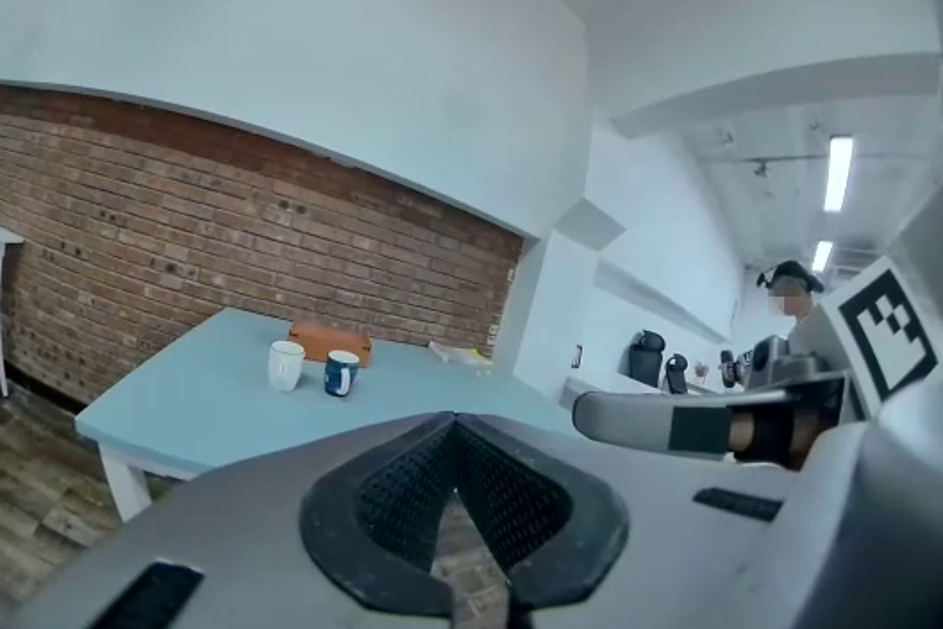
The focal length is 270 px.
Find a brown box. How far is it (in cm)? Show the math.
Position in the image: (331, 342)
Edge pixels: (289, 337), (370, 353)
Size in pixels = sqrt((370 - 289)^2 + (353 - 337)^2) = 83 px
True size ≈ 23.3 cm
Depth = focal length * true size / size in pixels = 270 * 23.3 / 83 = 75.8 cm
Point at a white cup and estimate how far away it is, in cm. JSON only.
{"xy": [284, 361], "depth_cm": 49.5}
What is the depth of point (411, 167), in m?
0.973
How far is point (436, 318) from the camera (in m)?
1.238
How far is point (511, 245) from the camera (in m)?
1.370
